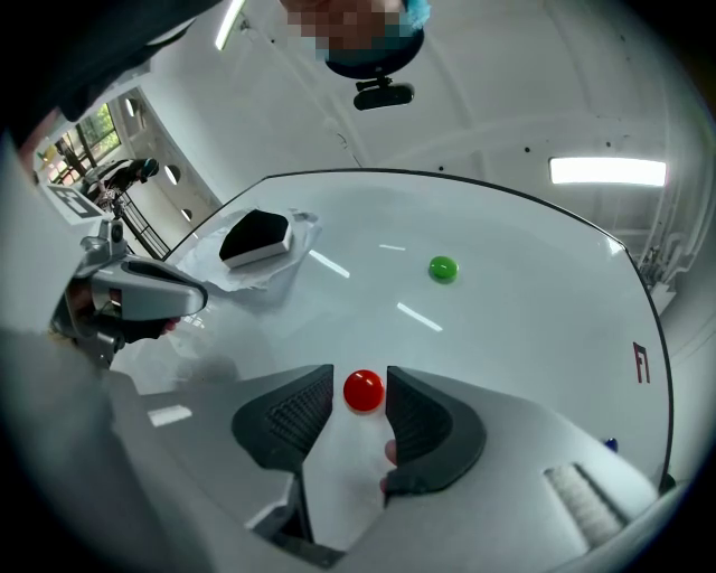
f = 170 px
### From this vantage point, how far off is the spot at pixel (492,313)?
About 13.4 cm.

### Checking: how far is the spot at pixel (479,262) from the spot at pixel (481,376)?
Roughly 12.4 cm.

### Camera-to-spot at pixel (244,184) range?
The spot at pixel (244,184) sits about 199.2 cm away.

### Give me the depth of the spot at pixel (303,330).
Estimated at 15.5 cm.

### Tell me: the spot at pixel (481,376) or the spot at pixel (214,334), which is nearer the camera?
The spot at pixel (481,376).

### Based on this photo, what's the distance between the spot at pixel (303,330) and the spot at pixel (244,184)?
Roughly 290.2 cm.

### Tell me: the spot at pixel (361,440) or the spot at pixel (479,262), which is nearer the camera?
The spot at pixel (361,440), I think.

